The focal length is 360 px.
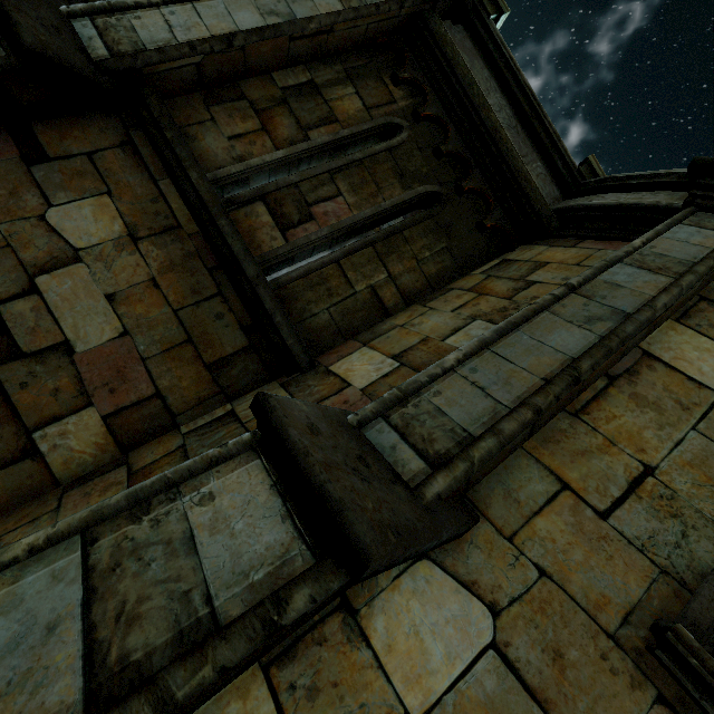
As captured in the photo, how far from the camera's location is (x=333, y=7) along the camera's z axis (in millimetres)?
3889

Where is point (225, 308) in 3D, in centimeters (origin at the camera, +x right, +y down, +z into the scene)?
(-125, -46, 341)

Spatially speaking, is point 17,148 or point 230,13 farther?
point 230,13

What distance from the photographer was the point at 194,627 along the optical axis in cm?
123

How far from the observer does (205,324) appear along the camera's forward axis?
3314mm

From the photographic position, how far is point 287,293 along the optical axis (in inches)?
145

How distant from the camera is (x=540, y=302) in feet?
8.67

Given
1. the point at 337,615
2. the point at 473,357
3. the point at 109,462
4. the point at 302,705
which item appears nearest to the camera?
the point at 302,705

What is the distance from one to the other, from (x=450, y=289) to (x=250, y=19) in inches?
134

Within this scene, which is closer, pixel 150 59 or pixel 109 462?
pixel 109 462

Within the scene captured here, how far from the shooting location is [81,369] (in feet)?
9.51

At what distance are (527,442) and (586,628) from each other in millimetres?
918

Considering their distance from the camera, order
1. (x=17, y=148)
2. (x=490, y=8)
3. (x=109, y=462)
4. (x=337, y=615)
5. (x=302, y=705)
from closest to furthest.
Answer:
(x=302, y=705) < (x=337, y=615) < (x=109, y=462) < (x=17, y=148) < (x=490, y=8)

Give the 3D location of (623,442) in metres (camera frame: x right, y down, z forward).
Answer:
(1.61, 0.52, 2.16)

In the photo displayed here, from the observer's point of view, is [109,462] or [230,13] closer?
[109,462]

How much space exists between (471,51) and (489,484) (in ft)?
18.5

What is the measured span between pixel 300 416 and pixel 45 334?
8.13ft

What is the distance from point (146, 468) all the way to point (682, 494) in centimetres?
341

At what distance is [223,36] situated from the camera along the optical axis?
343cm

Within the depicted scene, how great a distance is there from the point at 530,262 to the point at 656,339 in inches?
65.9

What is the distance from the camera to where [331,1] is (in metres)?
3.90

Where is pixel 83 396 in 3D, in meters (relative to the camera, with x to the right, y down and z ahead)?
(-2.20, 0.32, 2.87)

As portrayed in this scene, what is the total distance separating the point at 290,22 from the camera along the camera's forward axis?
12.0 feet
